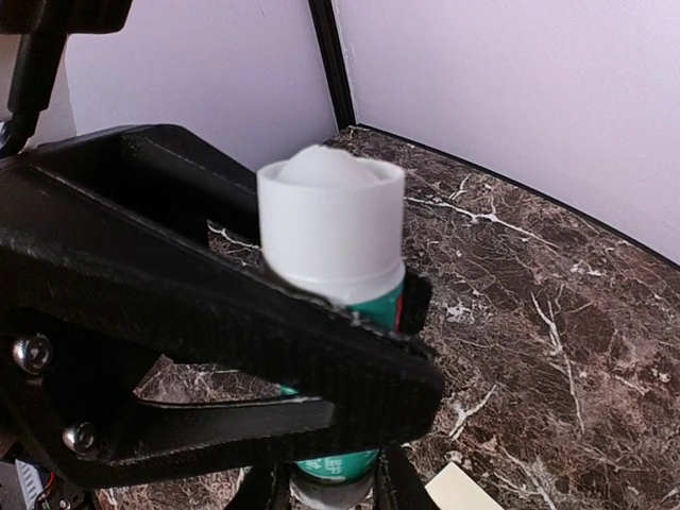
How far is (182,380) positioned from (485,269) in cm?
38.9

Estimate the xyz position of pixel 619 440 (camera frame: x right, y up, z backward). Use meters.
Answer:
(0.284, -0.181, -0.245)

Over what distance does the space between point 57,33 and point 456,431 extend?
1.220ft

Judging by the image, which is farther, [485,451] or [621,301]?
[621,301]

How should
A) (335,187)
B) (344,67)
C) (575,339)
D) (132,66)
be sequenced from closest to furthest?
(335,187) < (575,339) < (132,66) < (344,67)

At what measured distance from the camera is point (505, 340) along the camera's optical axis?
35.1 centimetres

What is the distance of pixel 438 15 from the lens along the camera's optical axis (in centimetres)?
43.8

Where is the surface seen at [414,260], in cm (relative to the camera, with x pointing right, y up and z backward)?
(10.6, -0.6, -44.6)

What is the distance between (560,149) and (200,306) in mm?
540

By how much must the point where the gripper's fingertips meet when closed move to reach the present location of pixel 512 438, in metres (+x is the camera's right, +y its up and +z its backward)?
(0.171, -0.119, -0.189)

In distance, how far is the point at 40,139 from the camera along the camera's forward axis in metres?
0.068

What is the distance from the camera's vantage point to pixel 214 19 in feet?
1.506

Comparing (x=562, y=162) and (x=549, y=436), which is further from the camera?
(x=562, y=162)

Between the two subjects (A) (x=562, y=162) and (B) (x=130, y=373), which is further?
(A) (x=562, y=162)

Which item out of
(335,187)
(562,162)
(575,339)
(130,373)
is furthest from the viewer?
(562,162)

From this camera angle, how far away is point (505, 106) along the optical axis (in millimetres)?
461

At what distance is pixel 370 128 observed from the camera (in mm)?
685

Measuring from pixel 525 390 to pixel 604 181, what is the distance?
1.041 feet

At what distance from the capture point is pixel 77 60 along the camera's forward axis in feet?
1.147

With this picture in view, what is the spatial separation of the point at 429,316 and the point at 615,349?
223 millimetres

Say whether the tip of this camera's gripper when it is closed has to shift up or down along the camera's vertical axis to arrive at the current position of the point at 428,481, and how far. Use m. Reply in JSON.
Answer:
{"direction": "down", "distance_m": 0.152}

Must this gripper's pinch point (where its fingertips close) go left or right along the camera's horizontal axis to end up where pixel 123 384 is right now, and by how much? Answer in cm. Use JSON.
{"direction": "left", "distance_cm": 4.4}

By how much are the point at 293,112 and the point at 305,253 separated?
66.4 cm

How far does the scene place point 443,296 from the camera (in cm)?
40.4

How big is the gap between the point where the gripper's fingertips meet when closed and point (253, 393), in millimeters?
306

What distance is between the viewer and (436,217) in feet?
1.602

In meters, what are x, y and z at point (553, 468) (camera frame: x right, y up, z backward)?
(0.205, -0.195, -0.253)
